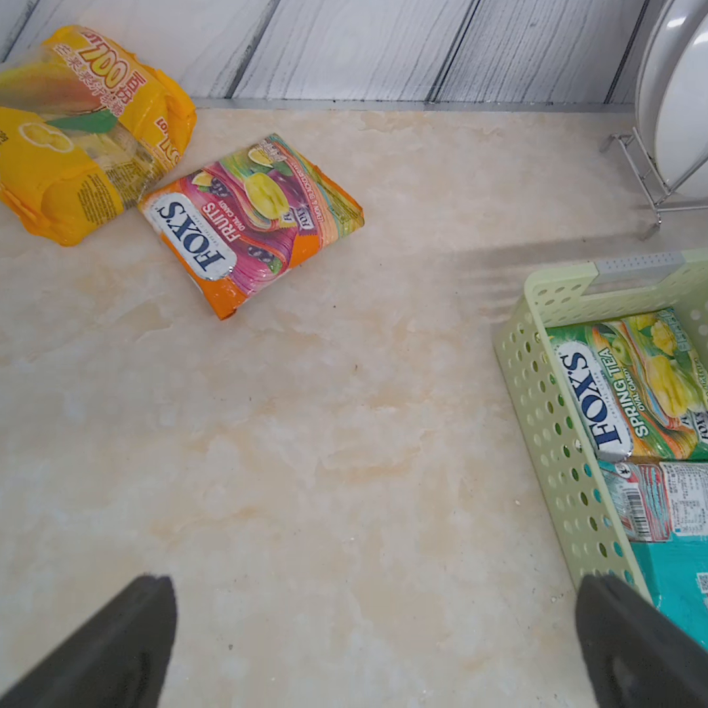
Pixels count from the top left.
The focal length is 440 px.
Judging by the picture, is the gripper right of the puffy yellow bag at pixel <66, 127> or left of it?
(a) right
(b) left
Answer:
(a) right
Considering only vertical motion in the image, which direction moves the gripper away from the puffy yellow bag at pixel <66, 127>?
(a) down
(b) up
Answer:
(a) down
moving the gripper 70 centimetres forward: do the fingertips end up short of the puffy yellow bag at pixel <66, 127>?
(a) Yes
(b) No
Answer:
(b) No
